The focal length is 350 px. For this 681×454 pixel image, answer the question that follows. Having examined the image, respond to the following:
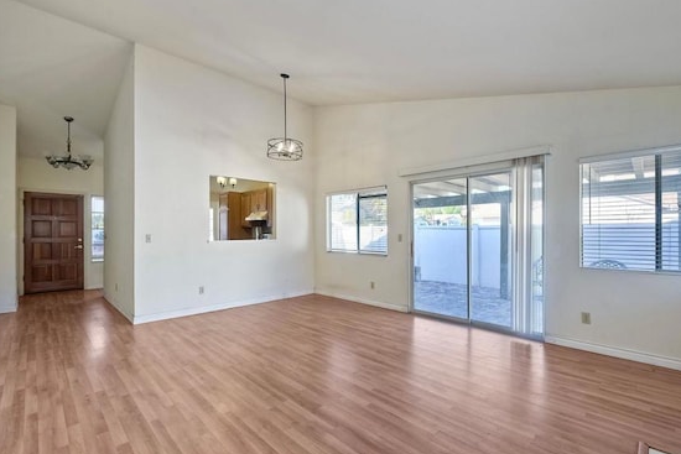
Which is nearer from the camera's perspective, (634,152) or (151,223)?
(634,152)

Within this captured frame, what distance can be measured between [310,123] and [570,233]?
4.87 meters

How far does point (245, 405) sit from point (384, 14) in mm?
3195

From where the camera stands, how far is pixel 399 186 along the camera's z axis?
5497mm

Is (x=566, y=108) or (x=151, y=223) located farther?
(x=151, y=223)

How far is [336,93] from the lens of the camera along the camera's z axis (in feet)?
18.4

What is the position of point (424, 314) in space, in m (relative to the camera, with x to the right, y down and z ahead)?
(1.24, 1.31, 5.15)

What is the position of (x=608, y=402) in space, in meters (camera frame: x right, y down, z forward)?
(1.96, 1.29, 2.53)

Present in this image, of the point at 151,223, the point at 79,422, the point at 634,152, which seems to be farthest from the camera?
the point at 151,223

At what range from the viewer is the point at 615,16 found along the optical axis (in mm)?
2205

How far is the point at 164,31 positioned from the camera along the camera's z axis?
422 cm

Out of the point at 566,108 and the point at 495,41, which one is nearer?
the point at 495,41

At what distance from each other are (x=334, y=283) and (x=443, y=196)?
2.69 meters

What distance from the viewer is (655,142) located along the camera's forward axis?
10.7 feet

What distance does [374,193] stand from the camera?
5.99 meters

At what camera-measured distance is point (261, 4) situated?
3205 millimetres

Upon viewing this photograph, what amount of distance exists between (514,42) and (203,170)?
4.39m

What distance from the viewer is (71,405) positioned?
98.8 inches

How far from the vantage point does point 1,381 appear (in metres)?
2.91

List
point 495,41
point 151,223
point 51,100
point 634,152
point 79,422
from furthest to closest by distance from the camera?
point 51,100, point 151,223, point 634,152, point 495,41, point 79,422

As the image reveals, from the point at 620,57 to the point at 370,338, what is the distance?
137 inches

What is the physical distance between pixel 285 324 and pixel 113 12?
4130 millimetres

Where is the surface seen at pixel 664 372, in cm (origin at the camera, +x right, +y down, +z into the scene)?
(286, 129, 306)
